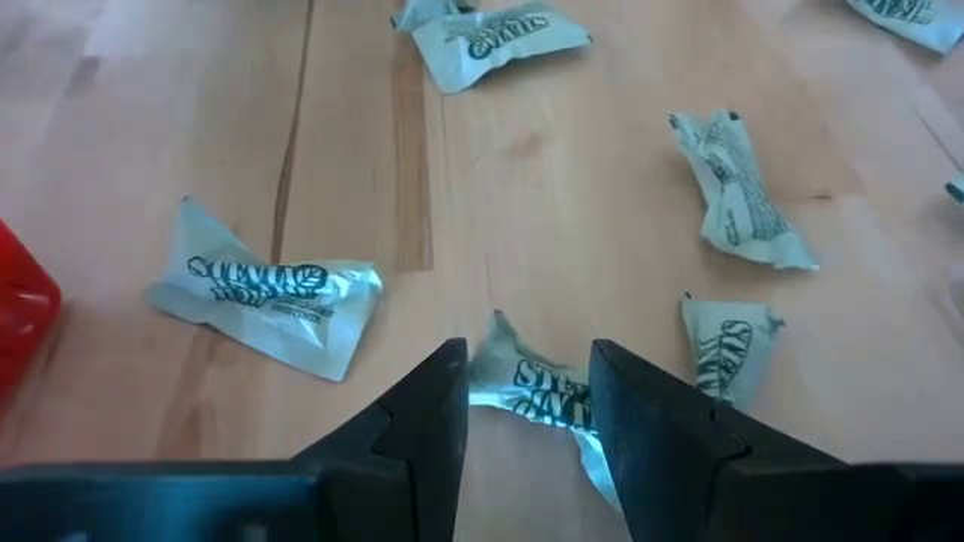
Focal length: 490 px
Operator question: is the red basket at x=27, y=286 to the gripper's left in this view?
yes
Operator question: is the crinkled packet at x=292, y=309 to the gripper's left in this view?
yes
